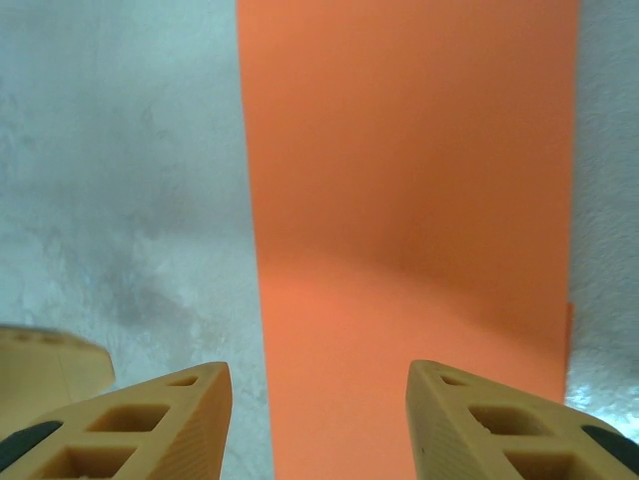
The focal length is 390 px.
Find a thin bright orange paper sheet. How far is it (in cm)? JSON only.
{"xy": [409, 122], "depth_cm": 11.9}
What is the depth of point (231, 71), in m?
0.155
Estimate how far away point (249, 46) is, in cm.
14.8
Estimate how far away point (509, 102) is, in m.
0.103
